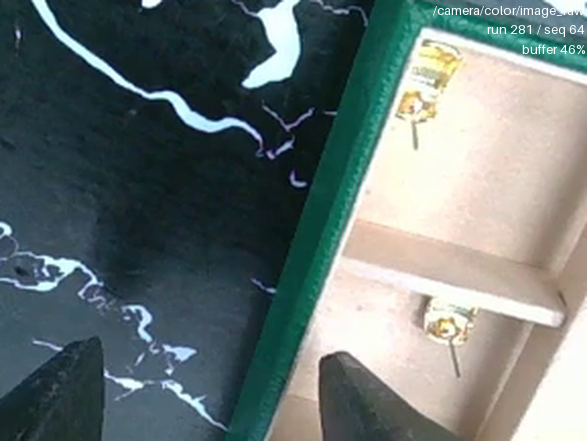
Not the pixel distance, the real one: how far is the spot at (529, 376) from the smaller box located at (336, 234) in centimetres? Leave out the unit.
5.2
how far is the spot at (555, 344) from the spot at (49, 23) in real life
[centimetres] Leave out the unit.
10.6
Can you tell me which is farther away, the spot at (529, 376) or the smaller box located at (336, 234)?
spot at (529, 376)
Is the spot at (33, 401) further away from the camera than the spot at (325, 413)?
No
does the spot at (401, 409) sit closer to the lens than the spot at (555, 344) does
Yes
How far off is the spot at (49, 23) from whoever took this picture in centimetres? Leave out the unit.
13.8
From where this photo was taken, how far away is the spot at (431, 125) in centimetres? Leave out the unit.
14.4
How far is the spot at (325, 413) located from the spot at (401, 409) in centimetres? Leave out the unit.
4.2
